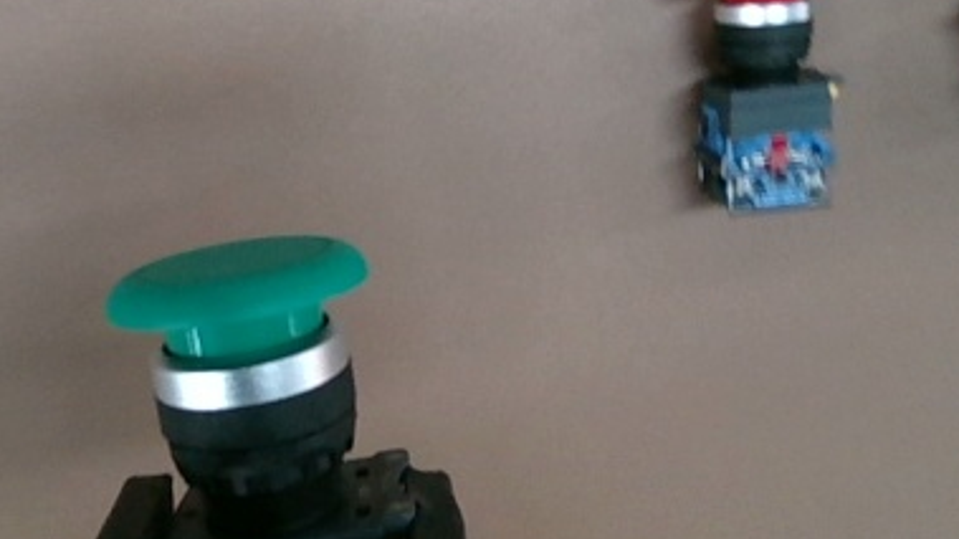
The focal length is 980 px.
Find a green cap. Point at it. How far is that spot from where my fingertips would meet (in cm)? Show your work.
Where the fingertips would meet: at (285, 525), depth ≈ 16.4 cm
Green cap: at (239, 302), depth ≈ 14.0 cm
Ahead = object depth − fingertip depth = 14.0 − 16.4 = -2.4 cm
Right of the fingertips ≈ -0.5 cm
Down from the fingertips ≈ -4.1 cm
Total distance = √(ahead² + right² + down²) = √((-2.4)² + (-0.5)² + (-4.1)²) = 4.8 cm
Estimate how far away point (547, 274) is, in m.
0.338
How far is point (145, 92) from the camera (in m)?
0.324
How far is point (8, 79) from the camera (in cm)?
32.3
